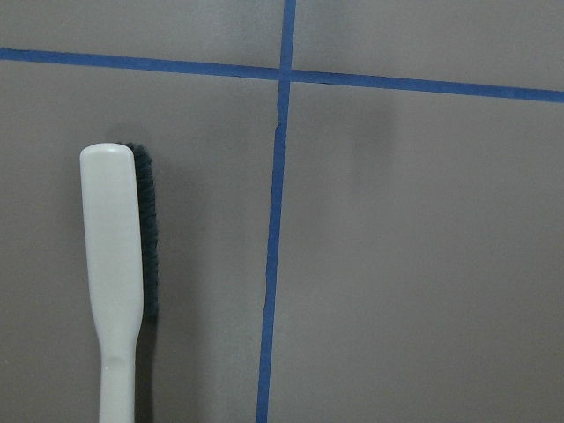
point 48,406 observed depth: 35.4 centimetres
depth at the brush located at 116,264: 31.0 centimetres
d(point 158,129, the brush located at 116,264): 11.7 centimetres
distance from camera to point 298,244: 35.6 centimetres
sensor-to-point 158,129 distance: 34.5 centimetres
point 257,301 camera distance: 35.8 centimetres
